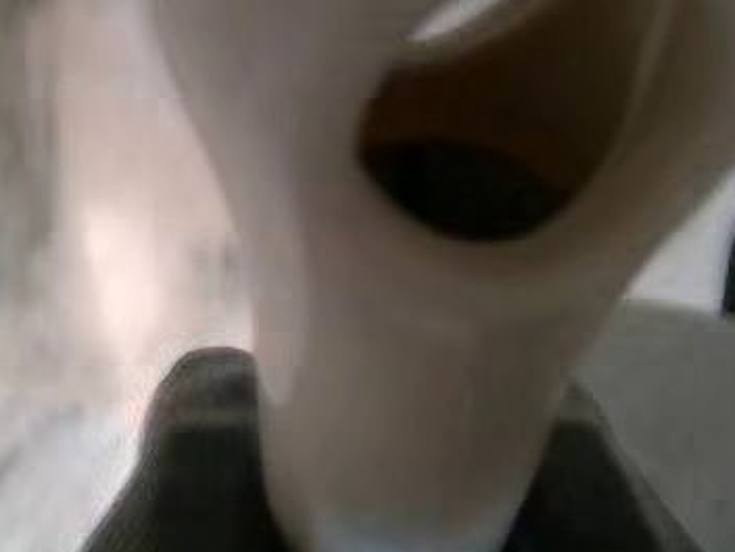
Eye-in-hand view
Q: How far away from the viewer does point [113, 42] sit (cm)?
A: 59.3 cm.
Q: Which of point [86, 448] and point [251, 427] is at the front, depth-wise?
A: Point [251, 427].
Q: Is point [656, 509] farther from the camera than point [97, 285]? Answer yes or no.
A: No.
